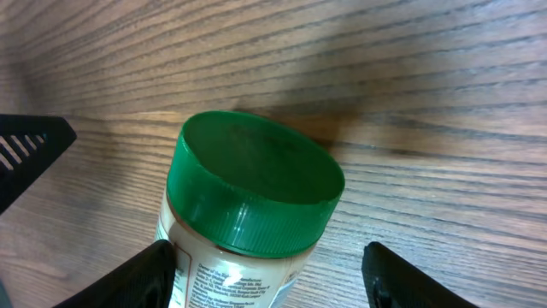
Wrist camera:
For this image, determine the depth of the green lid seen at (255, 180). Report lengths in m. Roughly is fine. 0.09 meters.
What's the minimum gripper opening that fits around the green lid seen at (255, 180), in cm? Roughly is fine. 6 centimeters.
